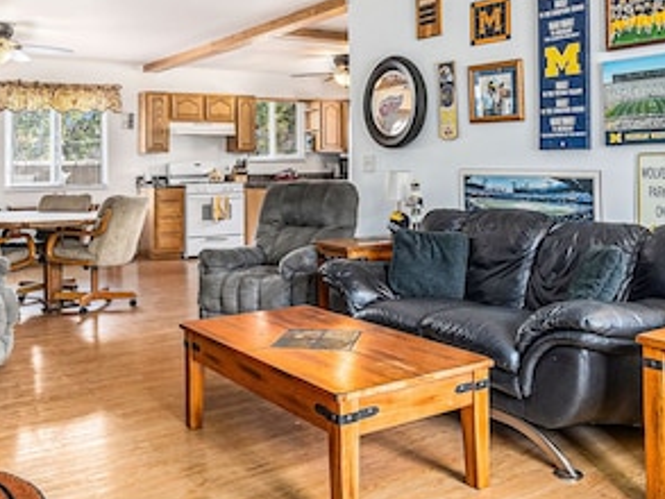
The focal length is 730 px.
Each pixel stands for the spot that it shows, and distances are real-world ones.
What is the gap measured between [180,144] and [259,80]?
1408mm

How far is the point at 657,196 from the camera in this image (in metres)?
3.48

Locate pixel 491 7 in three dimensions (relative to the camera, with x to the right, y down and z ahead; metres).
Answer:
(0.94, -1.43, 4.19)

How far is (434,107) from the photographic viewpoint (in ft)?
15.3

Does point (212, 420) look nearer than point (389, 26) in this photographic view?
Yes

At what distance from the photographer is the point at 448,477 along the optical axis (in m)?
2.80

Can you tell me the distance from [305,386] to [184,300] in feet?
12.6

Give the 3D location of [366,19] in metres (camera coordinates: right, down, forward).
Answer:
(0.25, -1.67, 5.13)

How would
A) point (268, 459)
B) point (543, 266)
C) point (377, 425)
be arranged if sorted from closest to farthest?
point (377, 425) → point (268, 459) → point (543, 266)

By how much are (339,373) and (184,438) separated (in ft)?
3.15

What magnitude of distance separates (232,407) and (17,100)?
590 centimetres

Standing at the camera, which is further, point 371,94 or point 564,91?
point 371,94

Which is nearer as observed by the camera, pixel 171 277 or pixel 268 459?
pixel 268 459

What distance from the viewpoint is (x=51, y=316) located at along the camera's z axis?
5493 millimetres

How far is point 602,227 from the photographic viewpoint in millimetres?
3353

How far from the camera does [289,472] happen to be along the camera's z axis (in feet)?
9.27

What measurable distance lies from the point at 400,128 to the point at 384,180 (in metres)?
0.40

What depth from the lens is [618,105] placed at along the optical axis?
3586 mm

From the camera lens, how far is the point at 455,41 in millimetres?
4466

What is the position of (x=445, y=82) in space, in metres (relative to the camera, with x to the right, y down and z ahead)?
(0.72, -1.06, 4.54)

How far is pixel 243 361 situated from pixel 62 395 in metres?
1.34

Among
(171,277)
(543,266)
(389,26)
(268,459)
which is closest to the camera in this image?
(268,459)

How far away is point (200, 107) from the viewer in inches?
358
